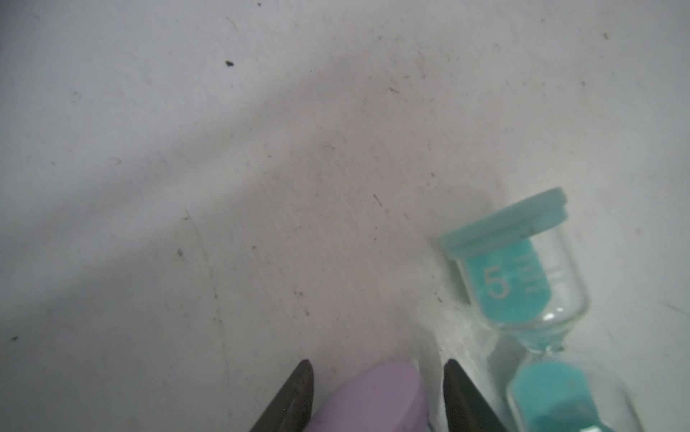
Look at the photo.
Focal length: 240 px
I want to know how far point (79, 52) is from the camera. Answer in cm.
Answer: ~10.7 centimeters
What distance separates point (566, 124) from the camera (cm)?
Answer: ~12.4 centimeters
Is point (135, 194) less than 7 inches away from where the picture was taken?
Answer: Yes
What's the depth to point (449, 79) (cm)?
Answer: ~12.2 centimeters
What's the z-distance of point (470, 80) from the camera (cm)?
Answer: ~12.3 centimeters
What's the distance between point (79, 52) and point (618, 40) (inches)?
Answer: ~10.7 inches
